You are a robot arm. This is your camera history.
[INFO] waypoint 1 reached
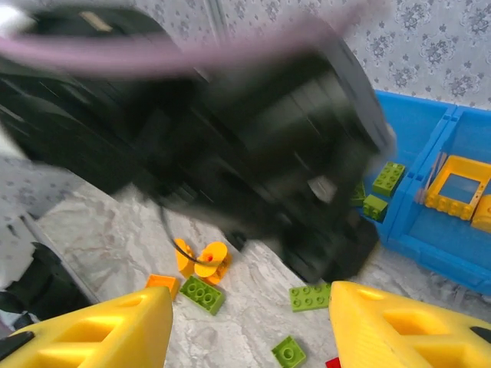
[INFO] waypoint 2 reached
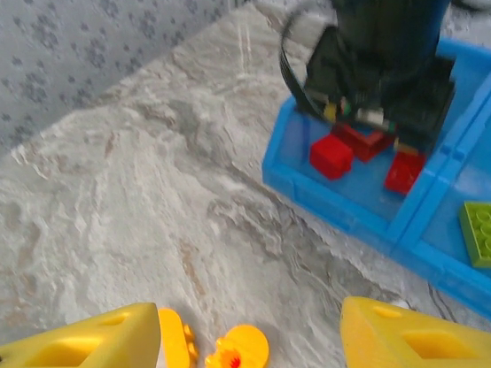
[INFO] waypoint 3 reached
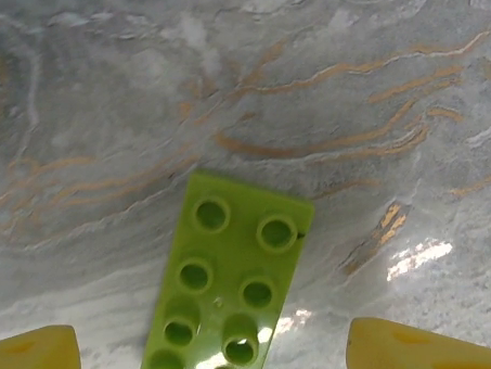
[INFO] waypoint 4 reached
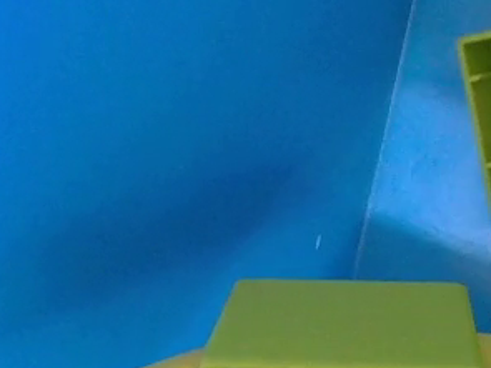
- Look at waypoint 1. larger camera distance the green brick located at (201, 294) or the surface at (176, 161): green brick located at (201, 294)
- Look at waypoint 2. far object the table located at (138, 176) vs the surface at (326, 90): table located at (138, 176)
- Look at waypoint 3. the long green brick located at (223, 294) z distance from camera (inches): 4.3
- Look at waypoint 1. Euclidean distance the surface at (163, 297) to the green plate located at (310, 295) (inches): 14.7
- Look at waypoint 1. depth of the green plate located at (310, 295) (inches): 16.5
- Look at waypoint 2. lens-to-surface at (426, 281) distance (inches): 13.0
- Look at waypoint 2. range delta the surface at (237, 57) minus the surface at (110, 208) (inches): 7.1
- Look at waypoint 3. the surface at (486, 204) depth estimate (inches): 4.4
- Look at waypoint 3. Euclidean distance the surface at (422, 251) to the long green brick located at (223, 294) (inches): 2.1
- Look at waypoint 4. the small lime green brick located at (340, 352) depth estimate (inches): 2.9
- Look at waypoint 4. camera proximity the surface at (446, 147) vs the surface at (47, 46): surface at (47, 46)
